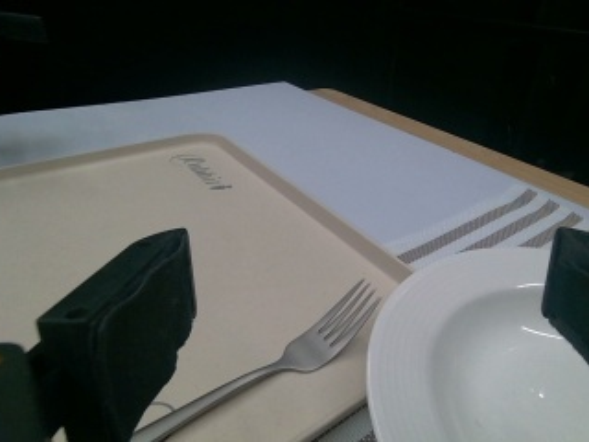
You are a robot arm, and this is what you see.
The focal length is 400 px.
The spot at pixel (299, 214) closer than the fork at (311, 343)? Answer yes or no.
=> No
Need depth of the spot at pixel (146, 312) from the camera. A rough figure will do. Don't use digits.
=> Seven centimetres
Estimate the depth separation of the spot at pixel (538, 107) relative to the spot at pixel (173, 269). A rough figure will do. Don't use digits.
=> One hundred forty-eight centimetres
